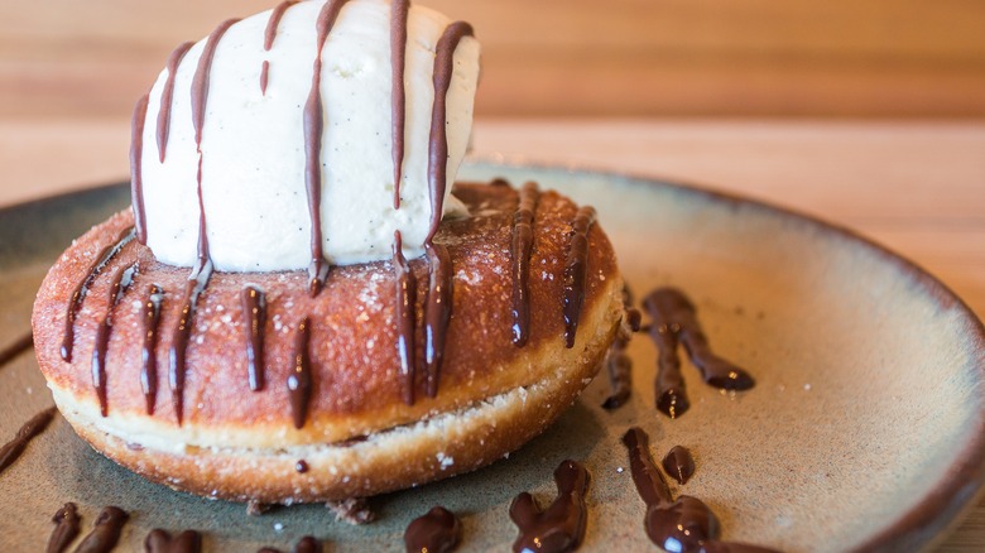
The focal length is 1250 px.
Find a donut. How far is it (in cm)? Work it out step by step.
Pixel: (330, 352)
Edge pixels: (52, 388), (623, 312)
Size in pixels = sqrt((623 - 52)^2 + (388 - 312)^2) = 576 px
Actual size: about 9.3 cm
Depth = focal length * actual size / size in pixels = 1250 * 9.3 / 576 = 20.2 cm
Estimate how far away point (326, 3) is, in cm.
22.3
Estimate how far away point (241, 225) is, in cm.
20.9
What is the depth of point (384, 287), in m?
0.20
